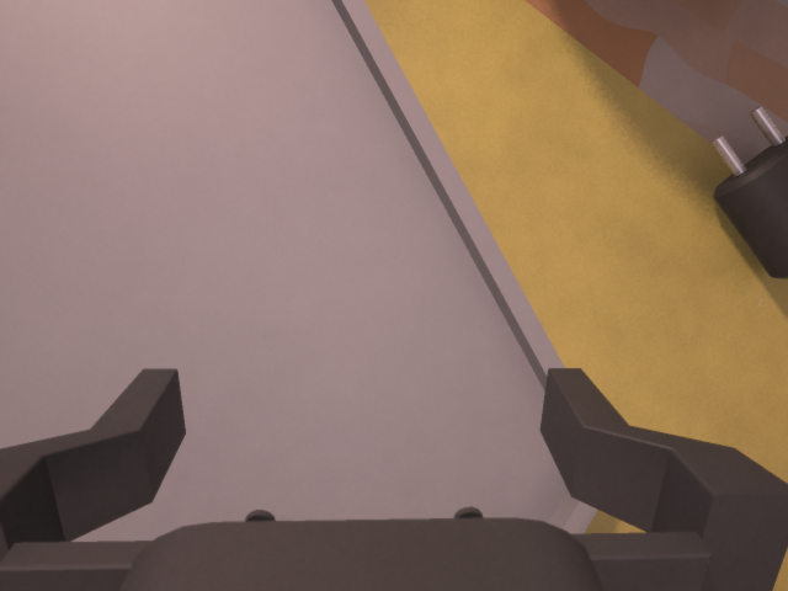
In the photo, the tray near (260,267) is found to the left of the gripper.
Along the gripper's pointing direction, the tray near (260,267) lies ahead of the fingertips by 5cm.
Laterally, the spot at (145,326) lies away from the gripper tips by 7cm left.
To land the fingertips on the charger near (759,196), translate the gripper 13cm right, 4cm up and 6cm forward.
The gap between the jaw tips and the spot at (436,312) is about 5cm.
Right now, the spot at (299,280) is 6cm from the gripper tips.
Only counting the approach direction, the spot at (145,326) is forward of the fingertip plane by 4cm.
